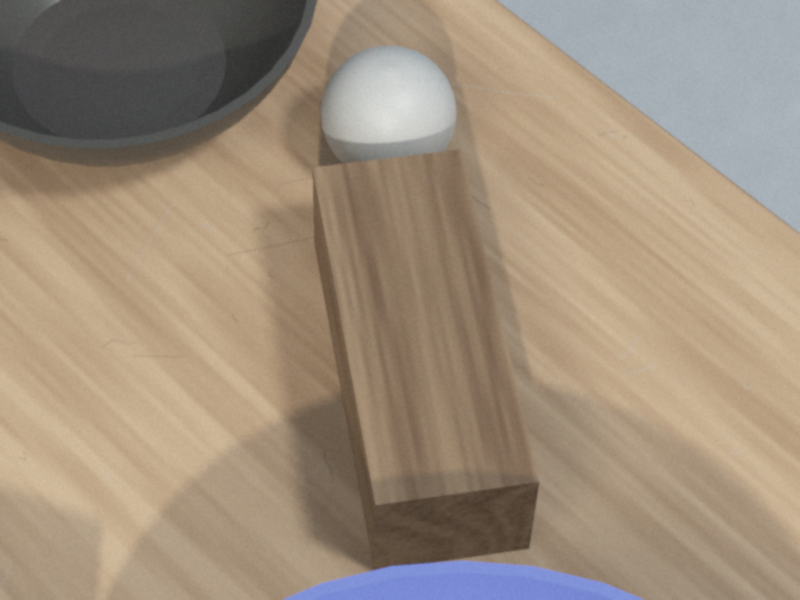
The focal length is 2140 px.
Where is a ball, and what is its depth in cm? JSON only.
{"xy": [387, 106], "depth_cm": 60.8}
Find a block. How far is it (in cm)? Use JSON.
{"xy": [422, 361], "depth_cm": 56.1}
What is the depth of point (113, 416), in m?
0.592
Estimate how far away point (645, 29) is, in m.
1.666
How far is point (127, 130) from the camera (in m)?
0.643
